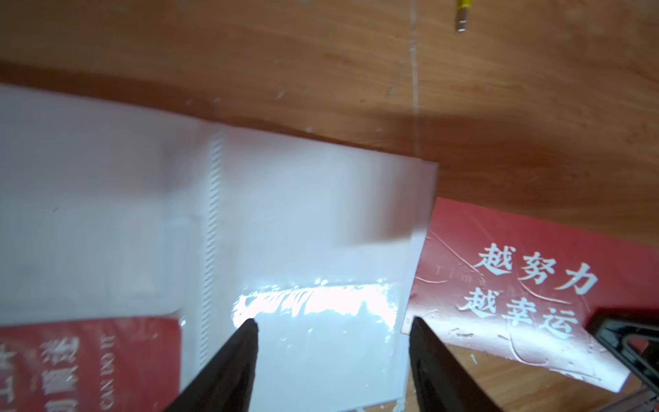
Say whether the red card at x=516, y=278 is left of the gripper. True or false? False.
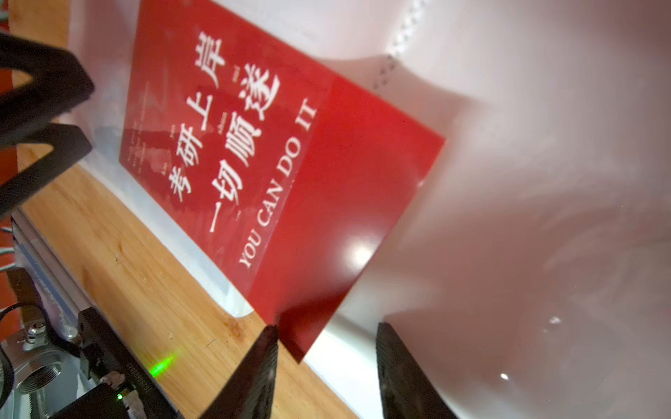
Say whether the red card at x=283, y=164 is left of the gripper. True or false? True.
